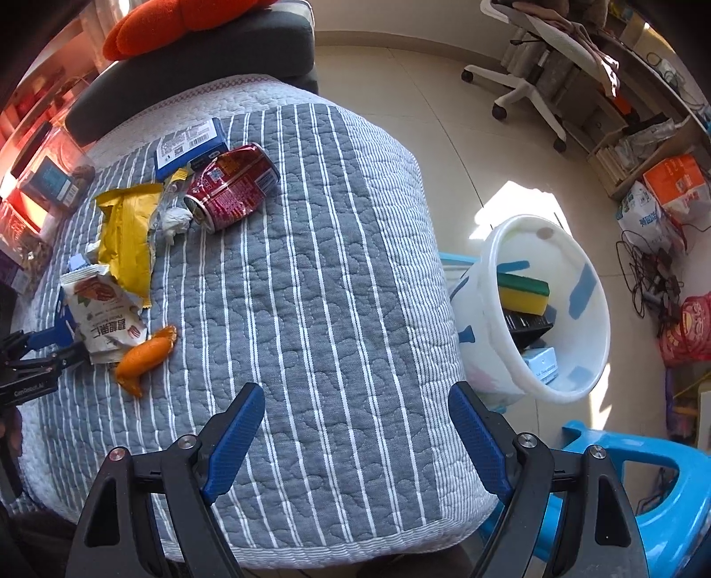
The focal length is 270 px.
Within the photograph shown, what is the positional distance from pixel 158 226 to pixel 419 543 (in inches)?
15.36

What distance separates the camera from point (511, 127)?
76.6 cm

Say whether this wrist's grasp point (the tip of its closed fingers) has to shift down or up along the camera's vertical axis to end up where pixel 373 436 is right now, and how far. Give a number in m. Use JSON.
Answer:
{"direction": "down", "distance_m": 0.059}

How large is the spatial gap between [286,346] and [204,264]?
11.1cm

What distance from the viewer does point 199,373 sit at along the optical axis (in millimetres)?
195

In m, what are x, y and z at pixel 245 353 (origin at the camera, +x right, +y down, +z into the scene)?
(-0.089, 0.032, 0.205)

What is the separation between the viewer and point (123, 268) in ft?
0.58

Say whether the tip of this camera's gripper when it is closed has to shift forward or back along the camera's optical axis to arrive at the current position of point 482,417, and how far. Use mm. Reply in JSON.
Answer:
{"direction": "back", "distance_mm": 46}

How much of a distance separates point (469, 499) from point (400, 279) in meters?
0.21

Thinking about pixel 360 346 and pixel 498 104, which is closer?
pixel 360 346

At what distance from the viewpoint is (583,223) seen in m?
0.67

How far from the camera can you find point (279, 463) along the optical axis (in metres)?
0.18

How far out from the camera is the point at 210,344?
20.4cm

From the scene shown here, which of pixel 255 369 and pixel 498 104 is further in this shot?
pixel 498 104

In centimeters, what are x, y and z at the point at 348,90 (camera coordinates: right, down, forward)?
(-3.0, -76.7, 72.0)

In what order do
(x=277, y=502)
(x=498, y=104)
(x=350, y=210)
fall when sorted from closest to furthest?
(x=277, y=502) → (x=350, y=210) → (x=498, y=104)

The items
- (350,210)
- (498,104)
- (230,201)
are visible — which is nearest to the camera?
(230,201)

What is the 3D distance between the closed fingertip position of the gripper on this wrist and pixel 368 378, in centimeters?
8.0

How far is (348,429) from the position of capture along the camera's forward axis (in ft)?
0.64

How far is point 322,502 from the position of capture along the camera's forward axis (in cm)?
17.8

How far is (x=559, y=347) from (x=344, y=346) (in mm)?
274

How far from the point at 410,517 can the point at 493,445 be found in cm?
16.8

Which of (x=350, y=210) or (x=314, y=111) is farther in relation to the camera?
(x=314, y=111)

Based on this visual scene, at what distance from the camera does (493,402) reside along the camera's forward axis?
1.164 ft

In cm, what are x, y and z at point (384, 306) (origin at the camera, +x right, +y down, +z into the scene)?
(2.2, -0.5, 22.4)

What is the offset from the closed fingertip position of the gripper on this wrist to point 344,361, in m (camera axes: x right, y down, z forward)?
(-0.011, 0.002, 0.081)

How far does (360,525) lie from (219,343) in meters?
0.19
